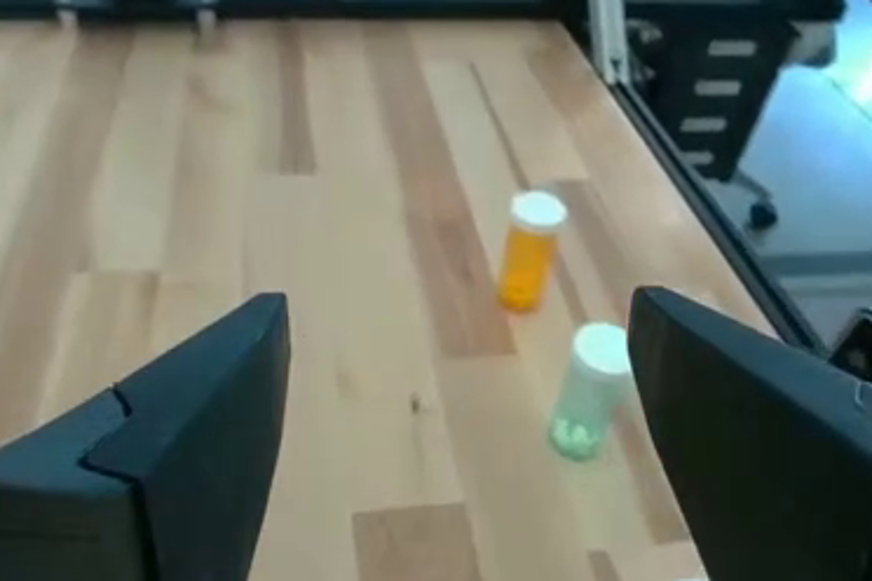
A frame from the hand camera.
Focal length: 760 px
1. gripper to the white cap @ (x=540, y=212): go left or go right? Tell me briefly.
The lateral correction needed for the white cap @ (x=540, y=212) is to the right.
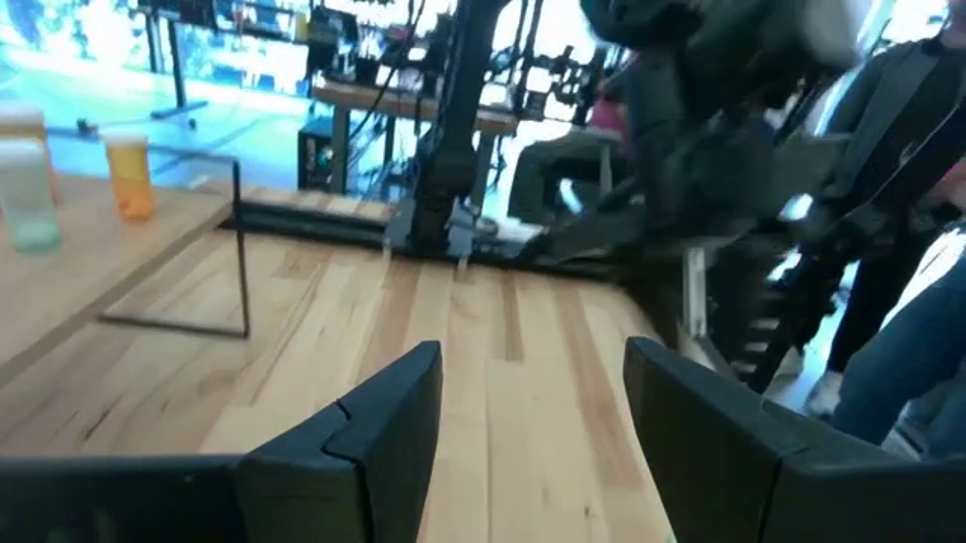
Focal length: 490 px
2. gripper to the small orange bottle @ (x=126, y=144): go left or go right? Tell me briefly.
The lateral correction needed for the small orange bottle @ (x=126, y=144) is to the left.
